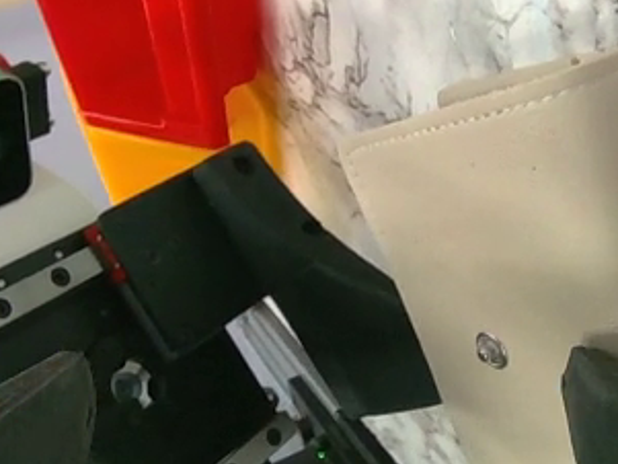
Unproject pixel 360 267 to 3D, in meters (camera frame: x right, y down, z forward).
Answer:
(0.016, 0.011, 0.246)

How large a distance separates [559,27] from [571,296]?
0.050 meters

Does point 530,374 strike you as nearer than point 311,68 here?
Yes

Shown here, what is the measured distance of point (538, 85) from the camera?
12.8cm

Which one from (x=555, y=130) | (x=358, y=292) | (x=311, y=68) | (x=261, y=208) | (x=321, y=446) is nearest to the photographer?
(x=555, y=130)

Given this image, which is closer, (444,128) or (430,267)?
(444,128)

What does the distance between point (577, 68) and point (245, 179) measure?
155 mm

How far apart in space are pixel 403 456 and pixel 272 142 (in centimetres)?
16.4

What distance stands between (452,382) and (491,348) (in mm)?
24

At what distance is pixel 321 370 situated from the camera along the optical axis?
0.267 m

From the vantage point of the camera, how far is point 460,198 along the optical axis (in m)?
0.157

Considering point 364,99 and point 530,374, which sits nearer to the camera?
point 530,374

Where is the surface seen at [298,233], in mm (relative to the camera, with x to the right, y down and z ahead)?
(-3, 1, 256)

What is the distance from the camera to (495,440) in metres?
0.184

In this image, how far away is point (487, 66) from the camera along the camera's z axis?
0.583 ft

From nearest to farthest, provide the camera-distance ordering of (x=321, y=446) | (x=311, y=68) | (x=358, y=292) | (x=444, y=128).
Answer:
(x=444, y=128), (x=358, y=292), (x=311, y=68), (x=321, y=446)

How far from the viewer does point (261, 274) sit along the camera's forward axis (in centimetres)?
26.6

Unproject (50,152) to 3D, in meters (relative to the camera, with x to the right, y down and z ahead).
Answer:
(-0.211, -0.064, 0.678)

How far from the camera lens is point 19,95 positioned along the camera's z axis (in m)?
0.233

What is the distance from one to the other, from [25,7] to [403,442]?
1.523 feet

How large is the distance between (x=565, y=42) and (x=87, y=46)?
29.2 cm

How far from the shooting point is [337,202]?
33.0cm

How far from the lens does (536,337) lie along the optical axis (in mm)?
155
